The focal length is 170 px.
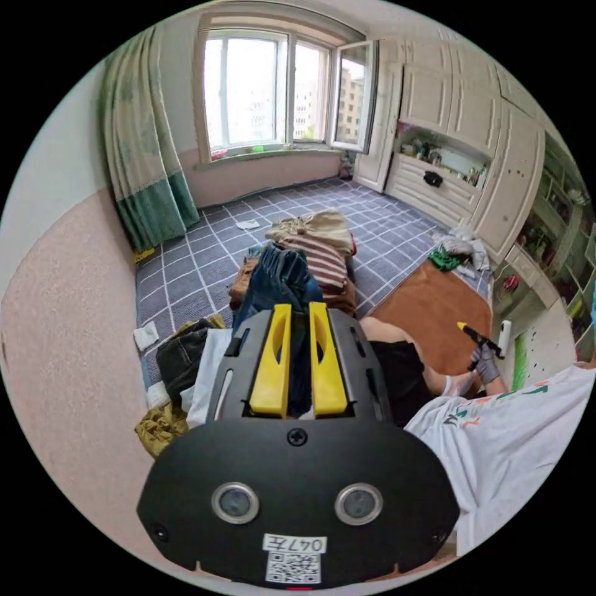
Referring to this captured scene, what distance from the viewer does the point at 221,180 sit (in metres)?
1.522

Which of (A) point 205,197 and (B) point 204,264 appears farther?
(A) point 205,197

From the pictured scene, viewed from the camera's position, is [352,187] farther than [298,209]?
Yes

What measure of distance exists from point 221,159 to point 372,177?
209.0cm

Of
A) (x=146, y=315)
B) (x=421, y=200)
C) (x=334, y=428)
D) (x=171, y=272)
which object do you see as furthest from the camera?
(x=421, y=200)

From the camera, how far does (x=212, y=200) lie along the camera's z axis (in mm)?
1606

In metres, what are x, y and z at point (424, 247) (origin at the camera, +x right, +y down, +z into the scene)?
(1.239, -0.551, 1.418)

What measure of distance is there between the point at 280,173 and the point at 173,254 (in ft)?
5.415

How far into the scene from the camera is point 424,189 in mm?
1680

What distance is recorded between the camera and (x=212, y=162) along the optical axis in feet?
4.322

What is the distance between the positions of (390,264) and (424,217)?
1.501 metres

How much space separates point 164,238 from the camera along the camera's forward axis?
122.4 centimetres

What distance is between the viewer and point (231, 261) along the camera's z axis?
3.712ft

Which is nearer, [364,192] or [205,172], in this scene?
[205,172]

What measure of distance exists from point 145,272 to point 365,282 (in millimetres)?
1630

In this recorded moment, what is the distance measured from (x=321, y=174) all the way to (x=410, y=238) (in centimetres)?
168.5

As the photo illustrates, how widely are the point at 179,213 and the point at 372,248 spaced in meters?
1.692

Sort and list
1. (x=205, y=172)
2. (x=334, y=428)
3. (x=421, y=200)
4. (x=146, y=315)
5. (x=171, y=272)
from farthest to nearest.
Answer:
(x=421, y=200), (x=205, y=172), (x=171, y=272), (x=146, y=315), (x=334, y=428)

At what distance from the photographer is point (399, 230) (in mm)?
1558

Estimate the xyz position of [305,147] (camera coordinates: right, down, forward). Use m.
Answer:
(0.073, -2.130, 1.829)

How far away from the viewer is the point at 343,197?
1967mm

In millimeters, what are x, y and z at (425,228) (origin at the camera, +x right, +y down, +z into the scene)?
(1521, -904, 1674)

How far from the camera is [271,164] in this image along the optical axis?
1.720 m
